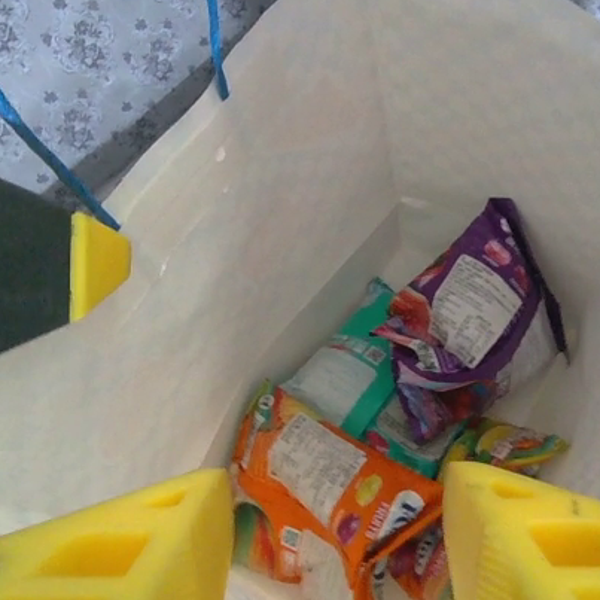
1. How far ahead of the fingertips, along the gripper's axis, is the fruit-print packet near column 338, row 503 in inches?
Around 6.6 inches
